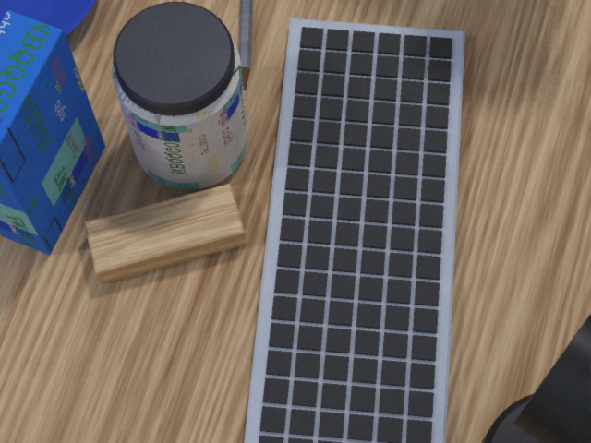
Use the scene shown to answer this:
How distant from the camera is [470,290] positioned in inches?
33.07

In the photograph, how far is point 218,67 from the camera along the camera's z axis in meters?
0.758

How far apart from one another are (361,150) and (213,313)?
0.155m

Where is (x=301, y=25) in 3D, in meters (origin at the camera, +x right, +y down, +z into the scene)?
(0.004, -0.145, 0.902)

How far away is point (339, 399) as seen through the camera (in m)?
0.796

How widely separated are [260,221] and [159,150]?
97mm

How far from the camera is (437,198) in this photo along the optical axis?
0.847m

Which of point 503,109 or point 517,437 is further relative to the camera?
point 503,109

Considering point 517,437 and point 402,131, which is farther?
point 402,131

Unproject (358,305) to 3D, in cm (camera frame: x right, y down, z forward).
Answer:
(4.3, 5.7, 81.9)

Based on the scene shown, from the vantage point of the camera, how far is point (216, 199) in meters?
0.838

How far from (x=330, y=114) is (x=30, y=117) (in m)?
0.232

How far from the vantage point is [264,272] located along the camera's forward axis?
2.729 feet

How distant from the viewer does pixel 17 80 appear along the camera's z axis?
2.345 feet

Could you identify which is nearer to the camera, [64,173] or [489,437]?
[489,437]

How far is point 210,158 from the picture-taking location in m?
0.822

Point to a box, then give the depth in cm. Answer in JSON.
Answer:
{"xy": [42, 132], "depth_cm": 75.4}

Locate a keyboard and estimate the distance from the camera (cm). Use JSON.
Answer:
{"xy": [360, 238], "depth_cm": 84.0}

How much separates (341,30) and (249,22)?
7.0 centimetres
